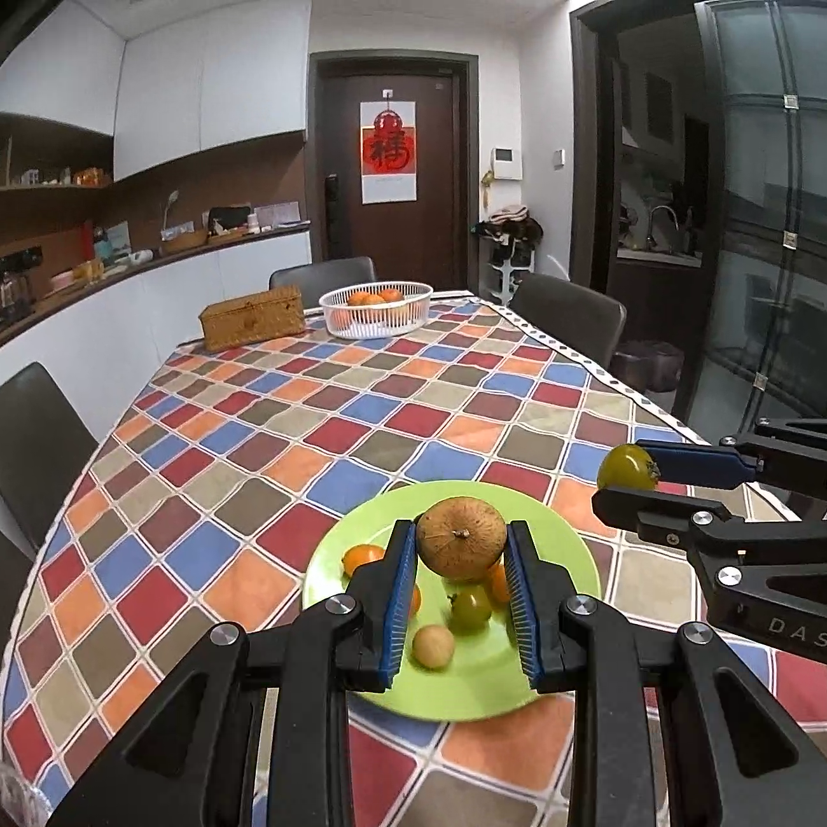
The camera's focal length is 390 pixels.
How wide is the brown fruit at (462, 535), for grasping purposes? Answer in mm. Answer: I'd say 26mm.
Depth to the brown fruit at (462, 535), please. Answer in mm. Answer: Somewhere near 108mm.
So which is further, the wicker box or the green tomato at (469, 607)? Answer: I'd go with the wicker box.
